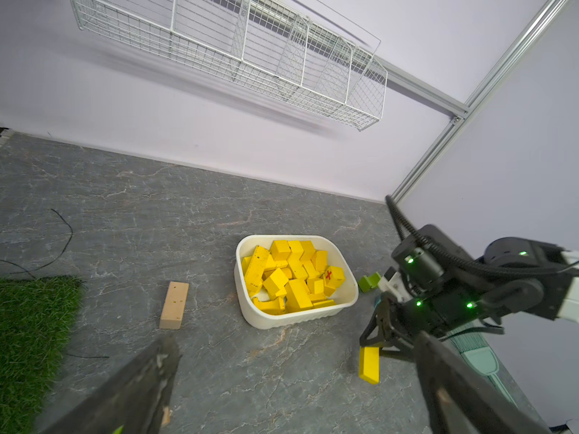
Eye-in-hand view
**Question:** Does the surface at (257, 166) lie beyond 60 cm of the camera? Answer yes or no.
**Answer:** yes

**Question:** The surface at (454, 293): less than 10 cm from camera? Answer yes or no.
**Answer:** no

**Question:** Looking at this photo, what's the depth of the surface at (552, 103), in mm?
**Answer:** 654 mm

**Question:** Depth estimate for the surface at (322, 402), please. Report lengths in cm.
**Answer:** 39.4 cm

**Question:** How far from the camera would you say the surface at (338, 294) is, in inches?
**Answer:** 21.2 in

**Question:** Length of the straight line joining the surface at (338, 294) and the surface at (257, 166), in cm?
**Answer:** 42.5 cm

